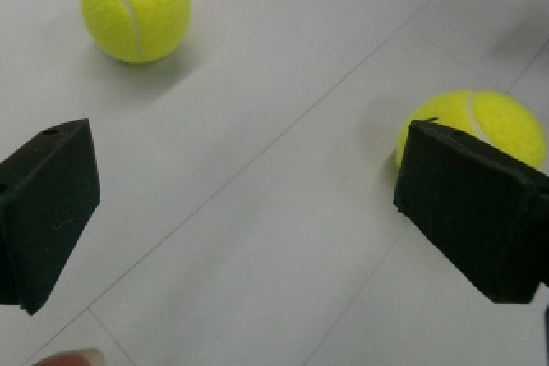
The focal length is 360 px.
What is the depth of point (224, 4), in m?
0.27
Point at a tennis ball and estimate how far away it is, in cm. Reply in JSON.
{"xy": [133, 4], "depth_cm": 19.1}
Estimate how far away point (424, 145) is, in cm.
8.7
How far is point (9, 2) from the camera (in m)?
0.25
